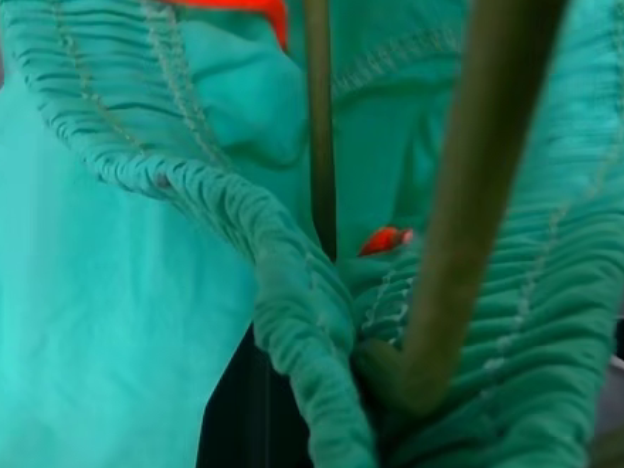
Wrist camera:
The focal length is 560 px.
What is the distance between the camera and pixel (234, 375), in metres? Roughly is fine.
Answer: Approx. 0.07 metres
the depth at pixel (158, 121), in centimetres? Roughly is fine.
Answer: Approx. 10 centimetres
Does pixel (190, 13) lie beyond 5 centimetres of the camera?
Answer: Yes
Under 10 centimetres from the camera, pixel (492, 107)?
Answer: Yes
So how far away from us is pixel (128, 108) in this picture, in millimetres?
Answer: Approx. 98 millimetres
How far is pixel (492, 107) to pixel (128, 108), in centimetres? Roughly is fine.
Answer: Approx. 6 centimetres
